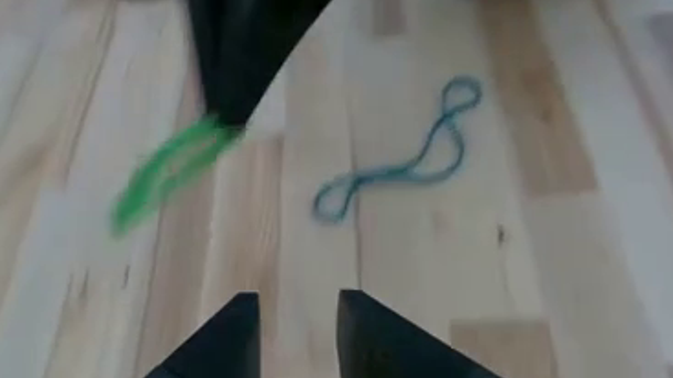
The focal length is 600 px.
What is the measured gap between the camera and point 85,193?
1.277 ft

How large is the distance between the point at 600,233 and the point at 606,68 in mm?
128

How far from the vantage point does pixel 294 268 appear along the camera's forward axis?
1.100ft

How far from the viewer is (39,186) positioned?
15.68 inches

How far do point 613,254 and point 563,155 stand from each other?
2.70 inches

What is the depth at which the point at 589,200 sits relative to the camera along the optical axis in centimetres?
34.3

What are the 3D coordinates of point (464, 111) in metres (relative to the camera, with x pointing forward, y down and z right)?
(0.396, -0.049, 0.079)

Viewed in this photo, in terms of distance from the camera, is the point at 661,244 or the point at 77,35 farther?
the point at 77,35

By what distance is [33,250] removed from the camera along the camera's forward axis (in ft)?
1.192

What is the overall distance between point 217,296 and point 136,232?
0.251ft

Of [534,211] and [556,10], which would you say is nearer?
[534,211]

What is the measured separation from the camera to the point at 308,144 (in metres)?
0.393

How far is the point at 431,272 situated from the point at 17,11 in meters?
0.476

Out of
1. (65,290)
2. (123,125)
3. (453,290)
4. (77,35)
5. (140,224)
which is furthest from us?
(77,35)

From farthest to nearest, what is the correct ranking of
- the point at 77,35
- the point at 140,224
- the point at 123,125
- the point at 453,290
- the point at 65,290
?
the point at 77,35
the point at 123,125
the point at 140,224
the point at 65,290
the point at 453,290

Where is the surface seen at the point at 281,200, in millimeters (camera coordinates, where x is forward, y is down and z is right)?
(366, 8, -35)

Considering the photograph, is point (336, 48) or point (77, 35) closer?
point (336, 48)

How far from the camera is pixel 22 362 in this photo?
1.027 ft

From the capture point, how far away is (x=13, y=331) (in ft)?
1.072

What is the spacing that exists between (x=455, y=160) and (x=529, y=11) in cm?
14.7

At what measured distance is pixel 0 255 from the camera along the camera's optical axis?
14.28 inches

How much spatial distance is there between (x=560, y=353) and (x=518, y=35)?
231 millimetres

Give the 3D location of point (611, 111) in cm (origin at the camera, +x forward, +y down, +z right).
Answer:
(38.1, -4.6, 16.1)
